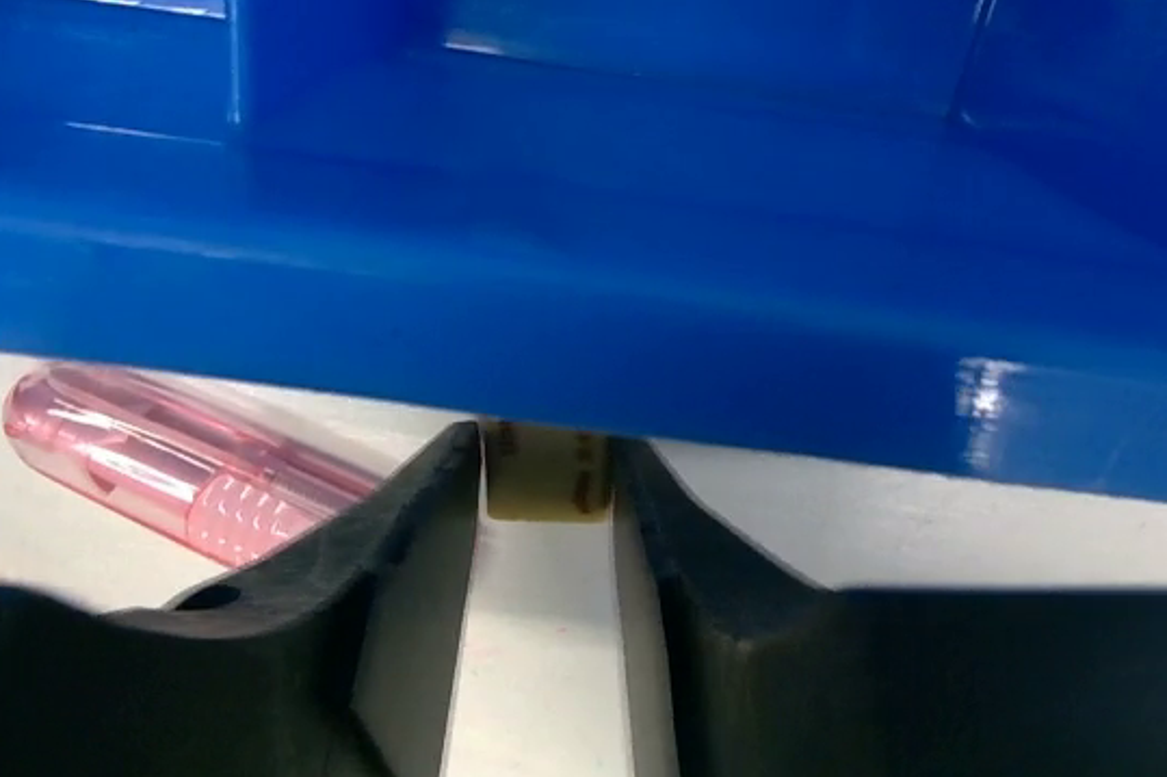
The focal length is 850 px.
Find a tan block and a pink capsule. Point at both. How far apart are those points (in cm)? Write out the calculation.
Tan block: at (546, 481), depth: about 13.6 cm
Pink capsule: at (167, 462), depth: about 15.0 cm
Difference in the image plane: about 6.8 cm
Depth difference = 15.0 - 13.6 = 1.4 cm
Straight-line distance = sqrt(difference in the image plane^2 + depth difference^2) = sqrt(6.8^2 + 1.4^2) = 6.9 cm
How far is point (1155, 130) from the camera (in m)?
0.08
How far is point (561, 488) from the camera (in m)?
0.14
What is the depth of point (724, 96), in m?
0.12
